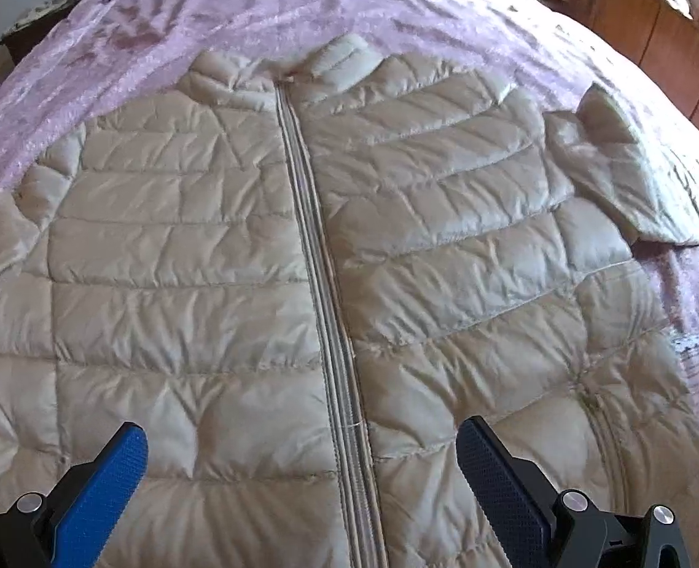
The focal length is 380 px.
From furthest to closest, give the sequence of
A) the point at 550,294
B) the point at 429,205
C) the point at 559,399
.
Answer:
the point at 429,205
the point at 550,294
the point at 559,399

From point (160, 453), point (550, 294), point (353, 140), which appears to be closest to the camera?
point (160, 453)

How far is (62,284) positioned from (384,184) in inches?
7.43

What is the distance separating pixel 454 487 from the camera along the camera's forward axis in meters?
0.123

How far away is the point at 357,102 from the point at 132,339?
0.739 feet

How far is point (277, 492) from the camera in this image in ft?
0.392

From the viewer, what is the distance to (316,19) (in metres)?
0.444

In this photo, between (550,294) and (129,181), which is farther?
(129,181)

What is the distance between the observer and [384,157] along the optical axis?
0.735 feet

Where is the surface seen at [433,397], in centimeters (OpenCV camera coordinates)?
(3.5, 4.5, 14.5)

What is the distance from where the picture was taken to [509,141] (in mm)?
235

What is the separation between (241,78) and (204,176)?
0.123 metres

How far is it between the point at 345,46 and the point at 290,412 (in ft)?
0.993

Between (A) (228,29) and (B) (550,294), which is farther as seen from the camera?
(A) (228,29)

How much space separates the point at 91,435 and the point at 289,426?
0.290 ft

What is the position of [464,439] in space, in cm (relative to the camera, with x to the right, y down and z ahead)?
(3.5, 4.4, 10.0)

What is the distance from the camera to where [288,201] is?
8.13 inches

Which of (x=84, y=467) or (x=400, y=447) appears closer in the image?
(x=84, y=467)

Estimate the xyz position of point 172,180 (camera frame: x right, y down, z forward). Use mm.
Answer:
(-109, -68, 212)

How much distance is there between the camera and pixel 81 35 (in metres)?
0.584

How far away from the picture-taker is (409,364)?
15.2 cm

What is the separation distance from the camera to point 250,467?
0.125 m

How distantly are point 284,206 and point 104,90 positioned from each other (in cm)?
32.9
